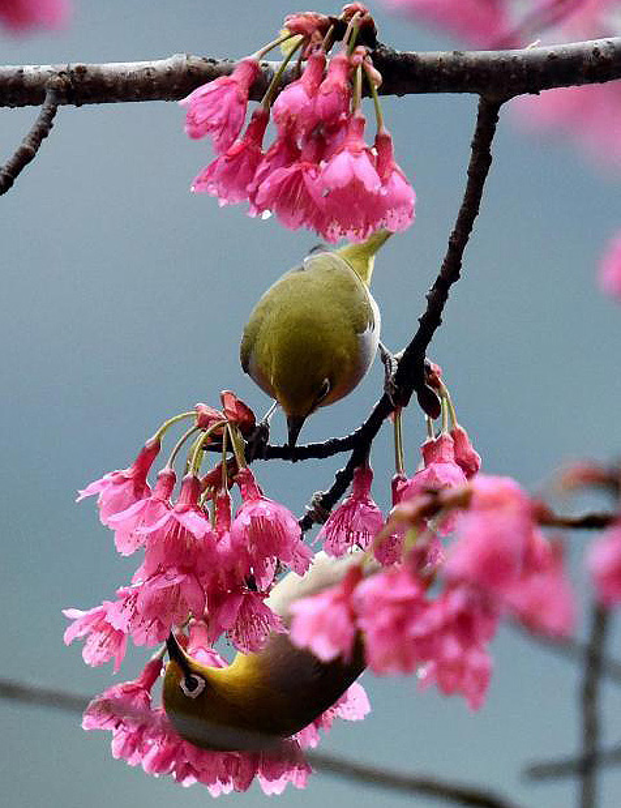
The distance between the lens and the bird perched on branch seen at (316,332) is 27in.
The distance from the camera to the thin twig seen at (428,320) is 27in.
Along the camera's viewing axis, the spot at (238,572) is 25in out.
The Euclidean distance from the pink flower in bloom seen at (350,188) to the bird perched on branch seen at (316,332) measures 4in.
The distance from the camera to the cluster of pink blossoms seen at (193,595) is 24in.
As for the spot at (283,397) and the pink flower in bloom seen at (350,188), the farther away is the spot at (283,397).
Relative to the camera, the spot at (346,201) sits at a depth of 23in.
